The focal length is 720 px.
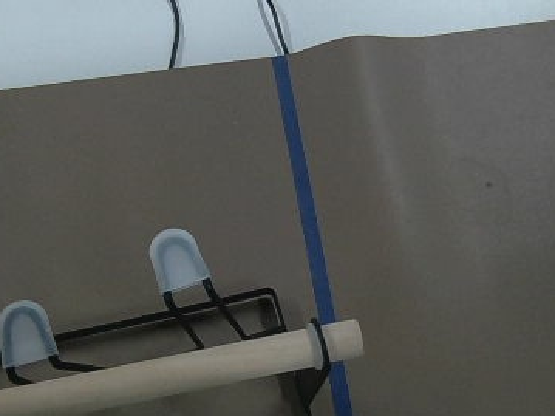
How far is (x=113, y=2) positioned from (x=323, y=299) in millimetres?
356

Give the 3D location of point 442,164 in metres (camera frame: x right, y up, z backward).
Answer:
(0.108, 0.028, -0.479)

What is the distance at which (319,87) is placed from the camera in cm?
49.7

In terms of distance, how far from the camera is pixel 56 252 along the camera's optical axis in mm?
448

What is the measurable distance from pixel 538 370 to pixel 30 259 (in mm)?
319

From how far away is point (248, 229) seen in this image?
458mm

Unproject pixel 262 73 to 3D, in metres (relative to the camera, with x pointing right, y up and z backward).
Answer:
(-0.011, 0.092, -0.500)

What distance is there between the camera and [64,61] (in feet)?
2.026

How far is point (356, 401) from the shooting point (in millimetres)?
419

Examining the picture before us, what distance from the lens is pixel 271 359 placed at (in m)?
0.248

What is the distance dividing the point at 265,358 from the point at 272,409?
17.9 centimetres

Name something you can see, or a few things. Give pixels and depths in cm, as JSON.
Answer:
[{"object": "wooden rod", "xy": [67, 396], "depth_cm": 24.0}]

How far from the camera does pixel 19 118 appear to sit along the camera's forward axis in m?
0.482

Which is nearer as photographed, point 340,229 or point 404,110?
point 340,229

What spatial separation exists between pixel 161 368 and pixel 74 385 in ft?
0.099

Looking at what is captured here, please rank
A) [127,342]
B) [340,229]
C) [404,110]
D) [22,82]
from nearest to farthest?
[127,342], [340,229], [404,110], [22,82]

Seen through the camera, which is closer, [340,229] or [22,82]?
[340,229]

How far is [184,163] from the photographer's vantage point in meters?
0.474
